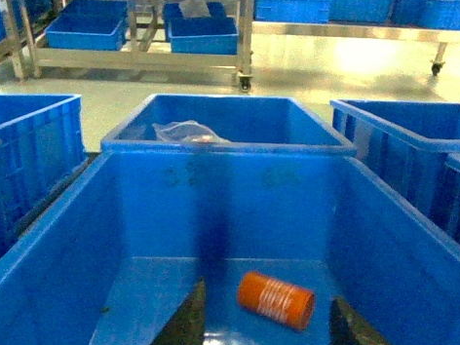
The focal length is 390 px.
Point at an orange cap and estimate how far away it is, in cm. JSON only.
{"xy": [287, 303], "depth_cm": 41.2}
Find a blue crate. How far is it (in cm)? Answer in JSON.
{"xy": [36, 126], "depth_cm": 71.3}
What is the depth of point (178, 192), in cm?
51.7
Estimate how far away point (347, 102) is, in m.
0.938
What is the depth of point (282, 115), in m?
0.949
